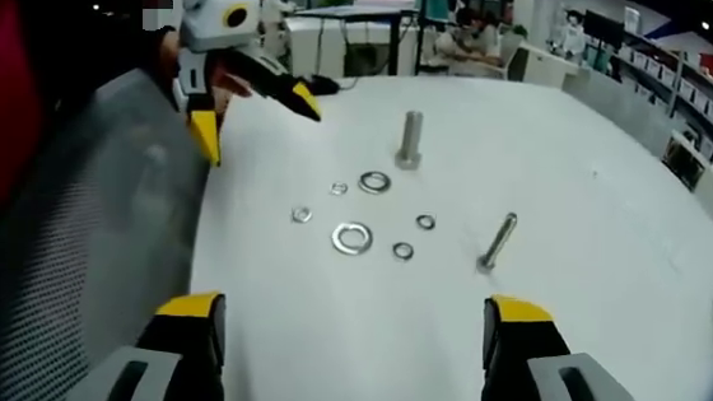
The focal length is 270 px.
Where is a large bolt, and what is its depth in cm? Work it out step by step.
Pixel: (408, 158)
Edge pixels: (408, 170), (410, 111)
Span in pixels = sqrt((410 - 408)^2 + (170 - 111)^2) = 59 px
Actual span ≈ 6.8 cm
Distance from the camera = focal length * actual span / span in pixels = 270 * 6.8 / 59 = 31.1 cm
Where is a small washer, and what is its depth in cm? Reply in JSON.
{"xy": [402, 250], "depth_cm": 22.2}
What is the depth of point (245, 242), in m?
0.226
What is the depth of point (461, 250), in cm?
21.9
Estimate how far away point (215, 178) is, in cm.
30.1
